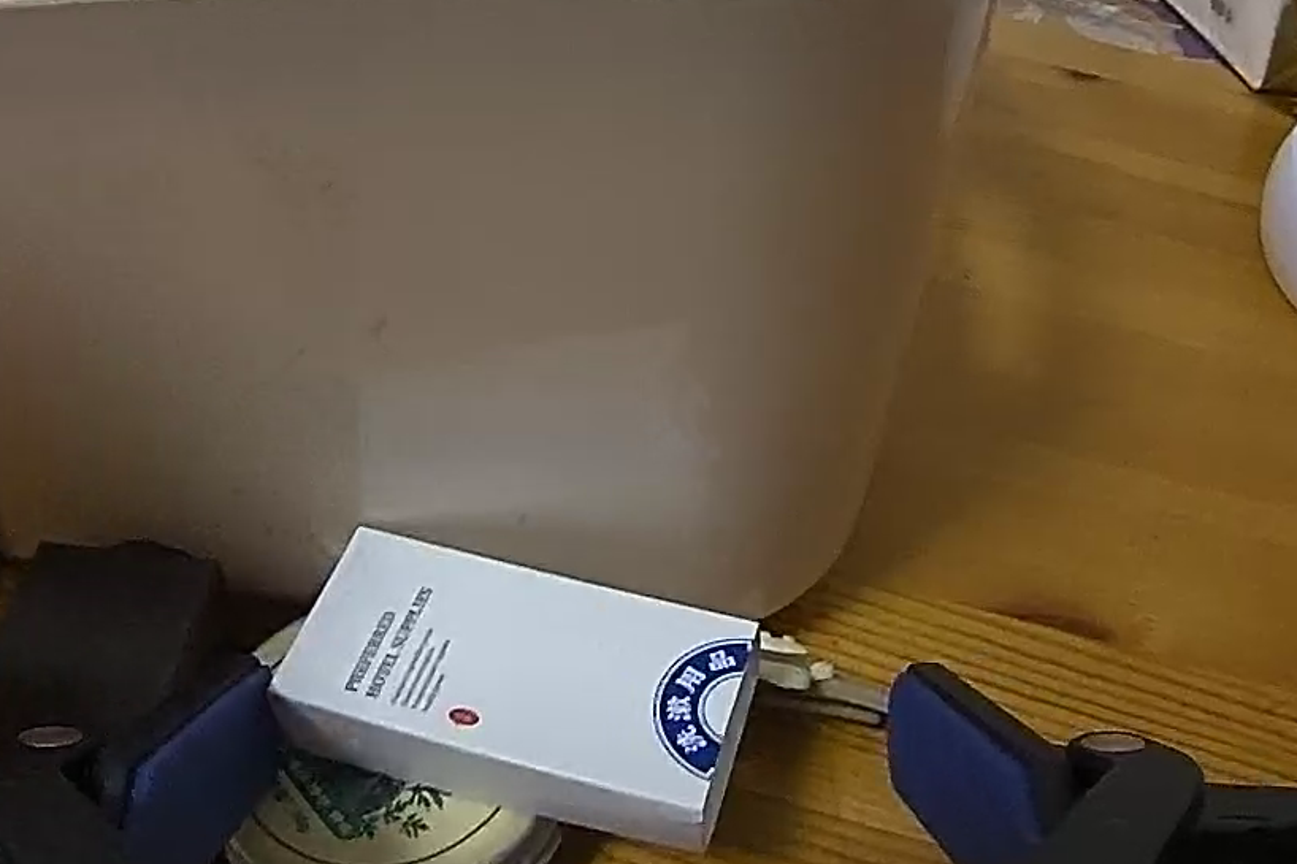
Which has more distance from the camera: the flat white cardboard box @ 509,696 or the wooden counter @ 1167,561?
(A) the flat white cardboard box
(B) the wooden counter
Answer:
B
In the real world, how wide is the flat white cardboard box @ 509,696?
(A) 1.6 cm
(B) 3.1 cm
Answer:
B
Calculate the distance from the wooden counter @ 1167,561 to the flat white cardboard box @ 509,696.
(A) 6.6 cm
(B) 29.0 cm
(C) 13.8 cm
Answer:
C
